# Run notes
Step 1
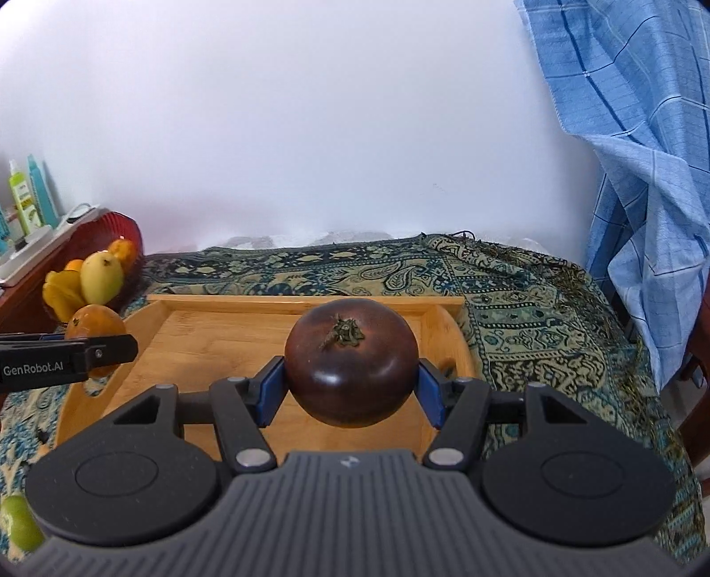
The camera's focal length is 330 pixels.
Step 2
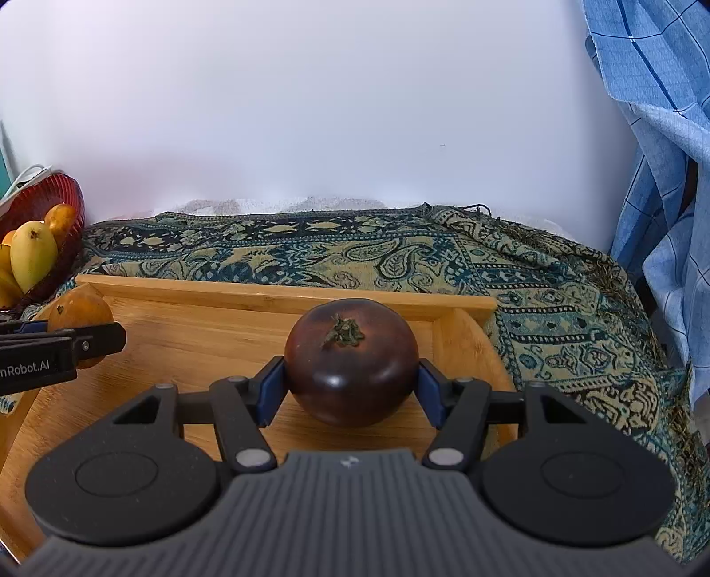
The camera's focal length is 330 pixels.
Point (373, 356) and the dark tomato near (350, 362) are 1 centimetre apart.
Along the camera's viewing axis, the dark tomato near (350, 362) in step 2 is 12 centimetres out.
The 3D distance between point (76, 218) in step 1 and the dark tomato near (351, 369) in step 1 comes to 76 centimetres.
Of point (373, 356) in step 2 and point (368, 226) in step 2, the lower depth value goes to point (373, 356) in step 2.
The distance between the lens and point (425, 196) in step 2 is 43 centimetres.
